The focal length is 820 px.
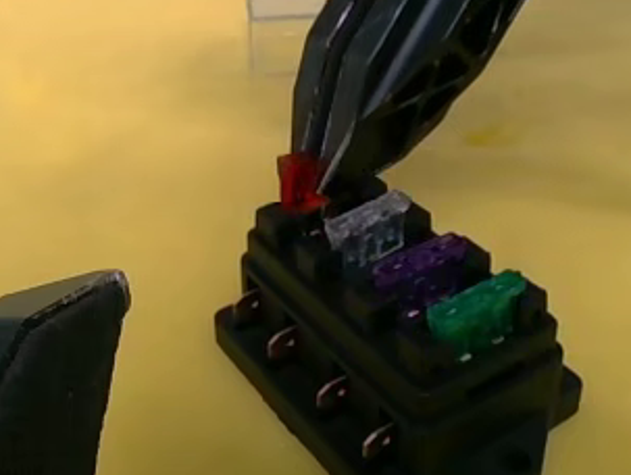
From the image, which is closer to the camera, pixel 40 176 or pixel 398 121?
pixel 398 121

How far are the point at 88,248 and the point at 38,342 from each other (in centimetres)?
14.7

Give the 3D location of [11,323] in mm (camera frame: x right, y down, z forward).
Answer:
(-28, 8, 77)

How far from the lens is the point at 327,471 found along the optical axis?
0.515 feet

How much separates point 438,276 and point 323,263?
23 millimetres

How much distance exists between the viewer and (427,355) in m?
0.140

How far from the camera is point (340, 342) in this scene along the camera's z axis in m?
0.155

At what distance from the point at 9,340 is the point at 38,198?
0.172 m

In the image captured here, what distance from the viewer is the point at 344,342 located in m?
0.155

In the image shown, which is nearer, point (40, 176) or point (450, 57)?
point (450, 57)

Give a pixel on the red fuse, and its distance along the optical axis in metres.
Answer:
(298, 176), 0.172 metres

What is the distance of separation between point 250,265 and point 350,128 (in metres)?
0.038

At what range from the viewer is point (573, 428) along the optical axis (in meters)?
0.163

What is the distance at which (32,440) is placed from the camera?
0.073m

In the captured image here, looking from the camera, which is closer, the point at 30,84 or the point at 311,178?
the point at 311,178

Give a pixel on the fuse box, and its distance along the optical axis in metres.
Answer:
[392,361], 0.146 metres

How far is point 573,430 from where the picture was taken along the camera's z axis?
16.3cm

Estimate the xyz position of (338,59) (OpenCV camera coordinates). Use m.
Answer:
(0.005, -0.036, 0.167)

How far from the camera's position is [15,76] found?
0.304 metres
